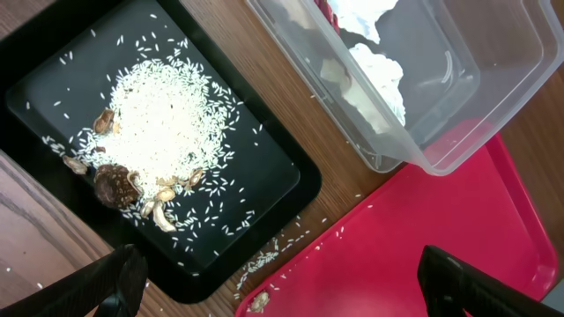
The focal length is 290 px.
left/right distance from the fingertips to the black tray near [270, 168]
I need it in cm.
left: 1.2 centimeters
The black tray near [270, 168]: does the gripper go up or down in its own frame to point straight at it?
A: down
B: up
A
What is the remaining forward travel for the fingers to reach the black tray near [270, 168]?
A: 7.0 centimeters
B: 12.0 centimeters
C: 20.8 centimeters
C
